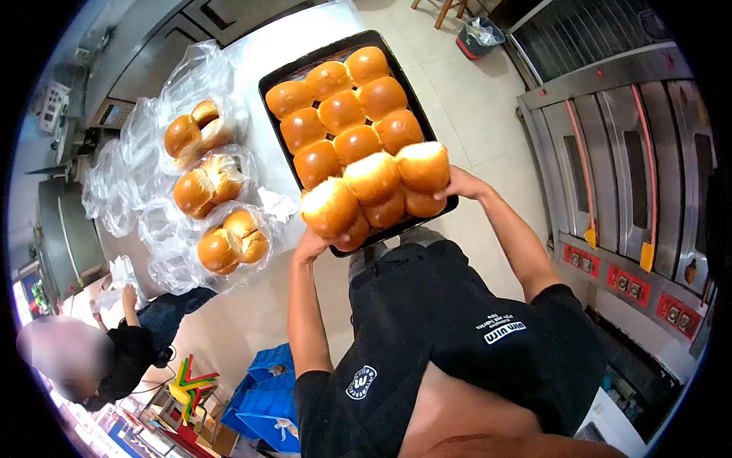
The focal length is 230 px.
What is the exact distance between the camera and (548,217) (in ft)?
4.490

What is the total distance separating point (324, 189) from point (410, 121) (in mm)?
297

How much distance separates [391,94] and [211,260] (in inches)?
25.19

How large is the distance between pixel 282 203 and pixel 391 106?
0.418m

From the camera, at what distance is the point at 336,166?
0.574m

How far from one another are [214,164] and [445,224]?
3.767 feet

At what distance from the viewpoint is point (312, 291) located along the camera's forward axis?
52.1 centimetres

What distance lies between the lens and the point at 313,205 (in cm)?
46.8

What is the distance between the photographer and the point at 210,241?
0.520 metres

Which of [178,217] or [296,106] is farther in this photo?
[178,217]

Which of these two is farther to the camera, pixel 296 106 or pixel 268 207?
pixel 268 207

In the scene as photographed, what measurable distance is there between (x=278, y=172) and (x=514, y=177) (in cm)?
144.3

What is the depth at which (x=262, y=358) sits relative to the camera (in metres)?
1.495

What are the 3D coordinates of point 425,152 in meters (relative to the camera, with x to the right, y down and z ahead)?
(0.123, -0.156, 0.461)

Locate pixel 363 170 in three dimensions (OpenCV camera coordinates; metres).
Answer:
(-0.005, -0.115, 0.470)

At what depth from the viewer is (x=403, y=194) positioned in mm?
570

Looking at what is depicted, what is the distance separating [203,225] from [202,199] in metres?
0.087

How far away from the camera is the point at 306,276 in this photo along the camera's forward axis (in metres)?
0.530

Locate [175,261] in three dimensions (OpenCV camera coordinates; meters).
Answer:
(-0.740, 0.135, 0.673)

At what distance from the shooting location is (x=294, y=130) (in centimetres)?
54.4
